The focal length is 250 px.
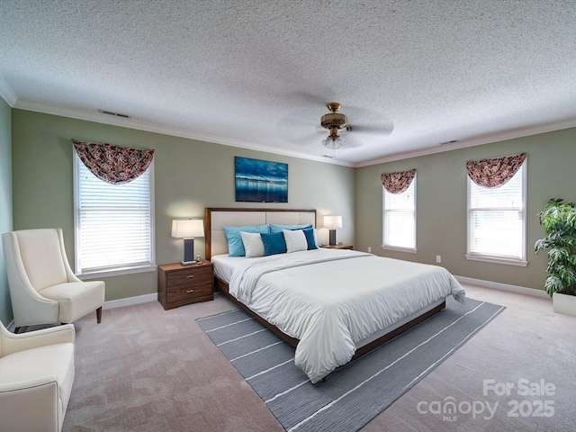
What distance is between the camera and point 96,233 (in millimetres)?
3393

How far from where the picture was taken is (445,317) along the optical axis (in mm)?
3133

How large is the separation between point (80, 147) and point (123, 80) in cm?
132

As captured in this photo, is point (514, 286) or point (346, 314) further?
point (514, 286)

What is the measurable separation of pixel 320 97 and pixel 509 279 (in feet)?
13.9

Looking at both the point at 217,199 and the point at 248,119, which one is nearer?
the point at 248,119

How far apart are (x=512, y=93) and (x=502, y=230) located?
2465mm

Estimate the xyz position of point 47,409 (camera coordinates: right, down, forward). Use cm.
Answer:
(-120, 96, 126)

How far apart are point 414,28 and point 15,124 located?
418 centimetres

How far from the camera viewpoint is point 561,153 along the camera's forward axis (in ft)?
11.9

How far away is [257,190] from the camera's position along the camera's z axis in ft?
15.7

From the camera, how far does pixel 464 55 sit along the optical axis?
2039mm

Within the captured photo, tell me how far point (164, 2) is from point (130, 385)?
267 cm

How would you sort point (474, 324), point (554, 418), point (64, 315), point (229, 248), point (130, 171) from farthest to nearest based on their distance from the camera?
point (229, 248) → point (130, 171) → point (474, 324) → point (64, 315) → point (554, 418)

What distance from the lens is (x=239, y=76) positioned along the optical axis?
236cm

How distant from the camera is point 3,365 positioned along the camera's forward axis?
1.47 m

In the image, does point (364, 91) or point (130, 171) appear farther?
point (130, 171)

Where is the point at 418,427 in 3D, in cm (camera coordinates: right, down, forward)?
(82, 132, 159)

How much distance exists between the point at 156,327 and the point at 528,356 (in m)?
3.78

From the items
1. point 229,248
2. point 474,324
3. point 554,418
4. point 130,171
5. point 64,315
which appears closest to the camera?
point 554,418

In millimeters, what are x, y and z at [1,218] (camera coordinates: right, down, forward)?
(-2878, 23, 2541)

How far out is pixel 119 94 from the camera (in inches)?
108

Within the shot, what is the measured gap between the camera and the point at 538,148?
383cm
